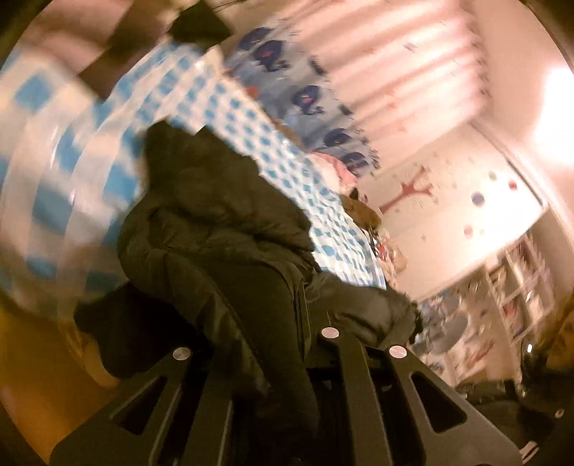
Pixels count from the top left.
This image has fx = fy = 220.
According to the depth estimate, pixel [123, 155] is 10.6 inches from the camera.
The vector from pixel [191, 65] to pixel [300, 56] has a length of 29.0 inches.
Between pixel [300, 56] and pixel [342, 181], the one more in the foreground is pixel [300, 56].
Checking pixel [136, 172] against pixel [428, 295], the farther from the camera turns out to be pixel [428, 295].
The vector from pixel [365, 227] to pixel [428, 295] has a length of 33.1 inches.
